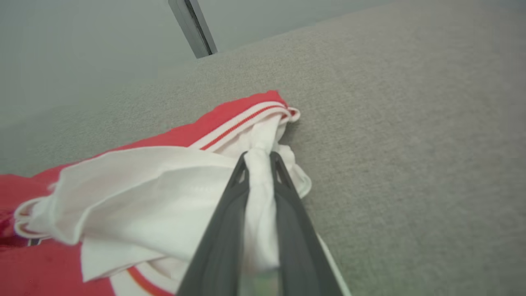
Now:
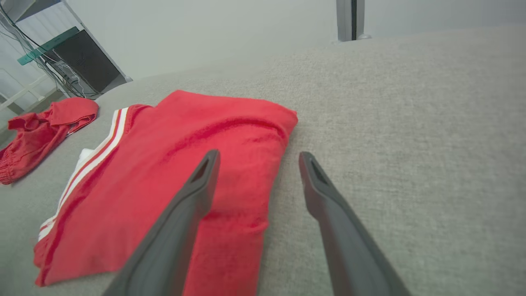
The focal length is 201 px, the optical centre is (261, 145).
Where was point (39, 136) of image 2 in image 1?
out of view
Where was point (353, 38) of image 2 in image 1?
[209, 55]
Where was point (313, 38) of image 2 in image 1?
[172, 61]
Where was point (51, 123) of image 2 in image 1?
out of view
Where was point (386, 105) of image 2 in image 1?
[153, 132]
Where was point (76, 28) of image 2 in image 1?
out of view
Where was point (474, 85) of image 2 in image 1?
[223, 98]
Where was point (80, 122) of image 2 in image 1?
out of view
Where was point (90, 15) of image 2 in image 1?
out of view
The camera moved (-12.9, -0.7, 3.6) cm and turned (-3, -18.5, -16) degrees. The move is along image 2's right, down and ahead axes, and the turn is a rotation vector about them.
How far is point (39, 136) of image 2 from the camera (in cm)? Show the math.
In image 1: out of view, so can't triangulate
Estimated depth ~ 32.7 cm
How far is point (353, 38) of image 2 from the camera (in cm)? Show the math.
In image 1: (209, 55)
Lens distortion: small
With the camera's turn undone = (209, 55) rotated by (3, 18.5, 16) degrees = (302, 41)
Parallax in x = 302 - 353 = -51 px
Pixels from centre = 302 - 261 = 41 px
Depth = (focal length * move right - pixels from centre * move ahead) / parallax = (201 * (-12.9) - 41 * 3.6) / (-51) = (-2592.9 - 147.6) / (-51) = -2740.5 / (-51) = 53.7 cm
